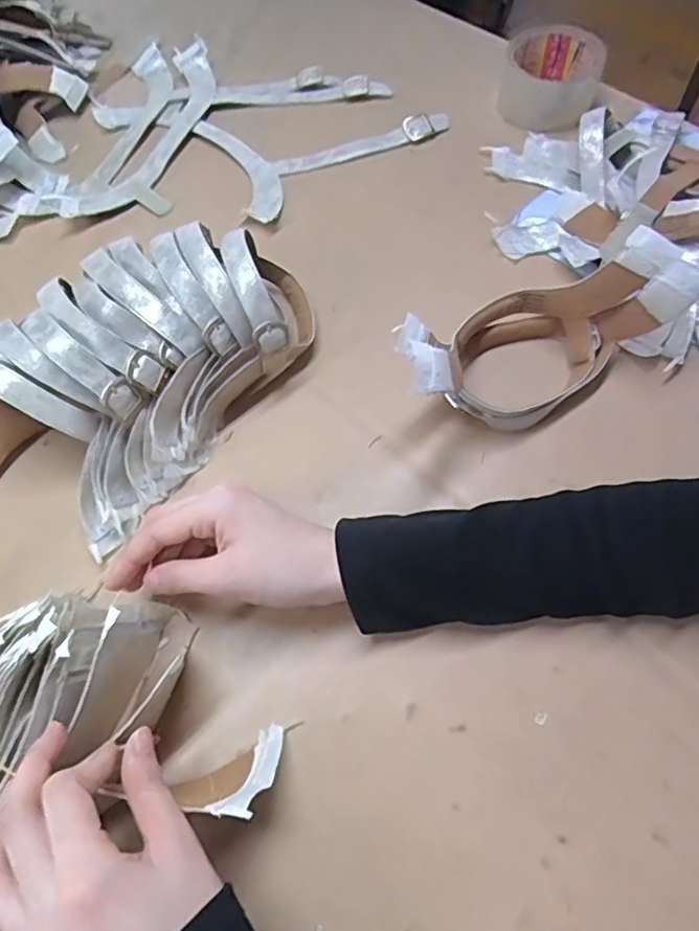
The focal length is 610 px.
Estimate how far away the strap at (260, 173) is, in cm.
59.9
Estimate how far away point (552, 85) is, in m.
0.562
